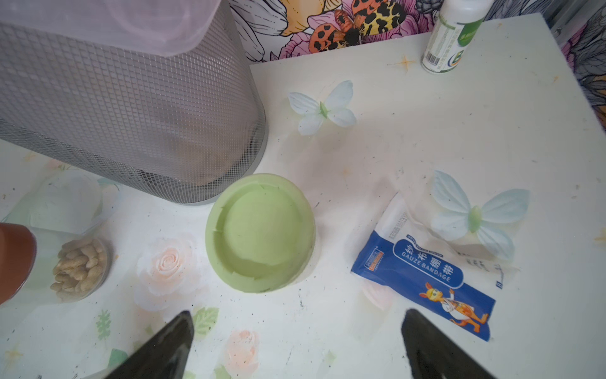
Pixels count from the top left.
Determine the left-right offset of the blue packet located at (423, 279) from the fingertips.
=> I'd say 0.125 m to the right.
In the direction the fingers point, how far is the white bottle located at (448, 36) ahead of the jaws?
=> Roughly 0.266 m ahead of the tips.
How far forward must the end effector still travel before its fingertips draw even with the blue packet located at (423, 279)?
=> Around 0.095 m forward.
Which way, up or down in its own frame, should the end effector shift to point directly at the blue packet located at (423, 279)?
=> Move the gripper down.
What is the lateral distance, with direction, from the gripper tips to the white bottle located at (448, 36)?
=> Best guess: 0.190 m to the right.
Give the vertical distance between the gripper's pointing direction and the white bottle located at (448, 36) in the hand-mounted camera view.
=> You need 0.139 m up.
